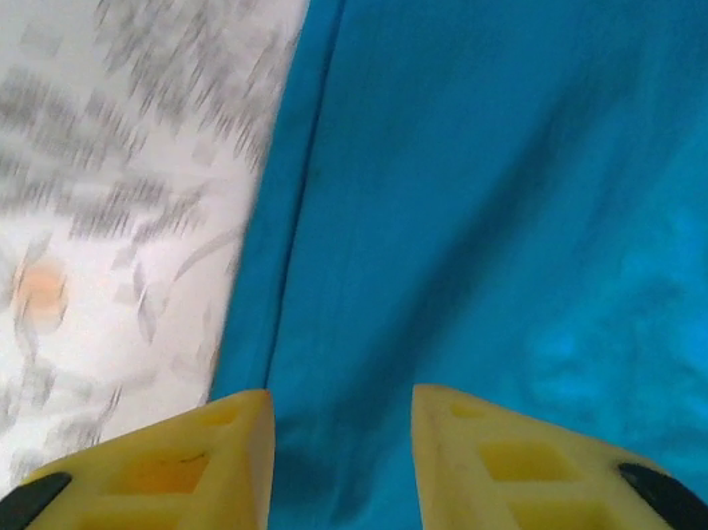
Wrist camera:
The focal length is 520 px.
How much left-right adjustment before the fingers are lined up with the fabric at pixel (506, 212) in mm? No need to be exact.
59 mm to the right
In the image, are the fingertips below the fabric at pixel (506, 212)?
yes
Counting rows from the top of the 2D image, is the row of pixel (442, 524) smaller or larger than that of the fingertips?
larger
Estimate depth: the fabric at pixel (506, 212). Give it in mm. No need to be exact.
184 mm
